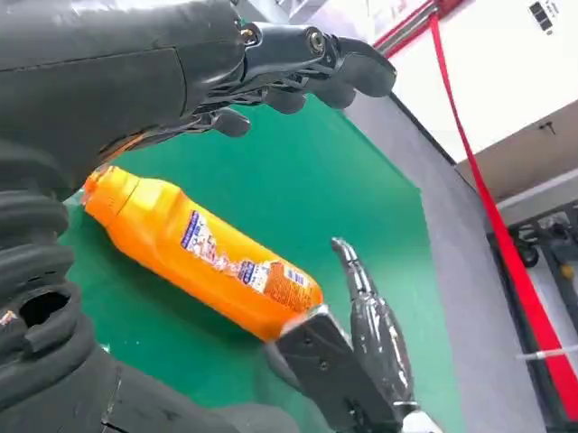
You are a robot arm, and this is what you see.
Prompt: Taking depth into account, what's the distance between point [129, 232] and point [146, 233]? Answer in mm.
Response: roughly 15 mm

Prompt: Taking depth into account, what's the distance between point [136, 229] and point [215, 298]? Answer in mm.
Response: roughly 100 mm

Prompt: does point [215, 298] exceed 200 mm in distance from the camera
Yes or no?
Response: yes

